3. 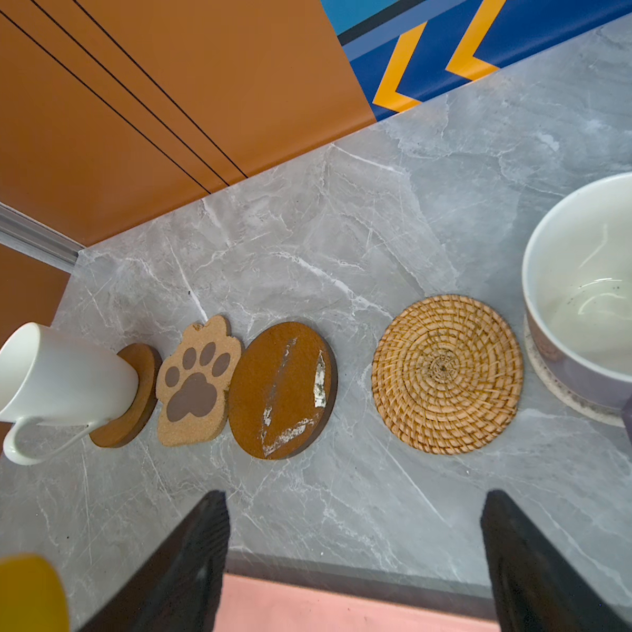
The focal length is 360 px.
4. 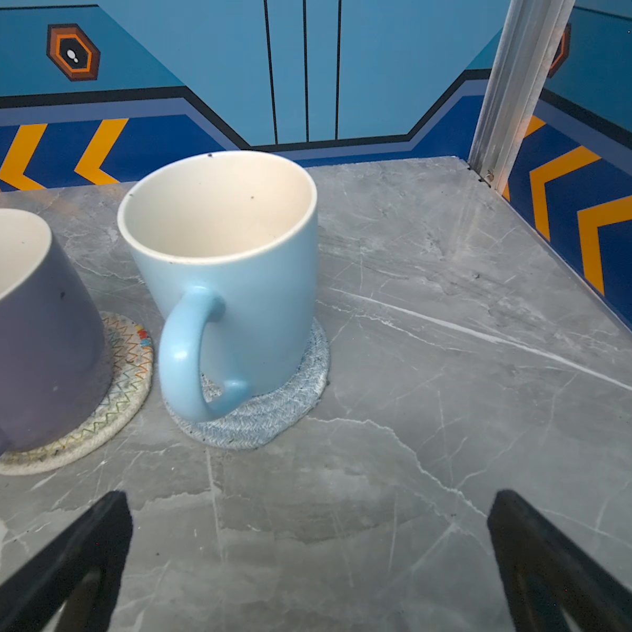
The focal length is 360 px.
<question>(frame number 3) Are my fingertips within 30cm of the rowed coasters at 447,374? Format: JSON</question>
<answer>{"value": true}</answer>
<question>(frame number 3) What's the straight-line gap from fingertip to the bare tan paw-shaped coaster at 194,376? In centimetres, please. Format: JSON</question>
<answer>{"value_cm": 31.5}</answer>
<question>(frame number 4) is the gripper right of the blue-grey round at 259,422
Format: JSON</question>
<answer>{"value": true}</answer>
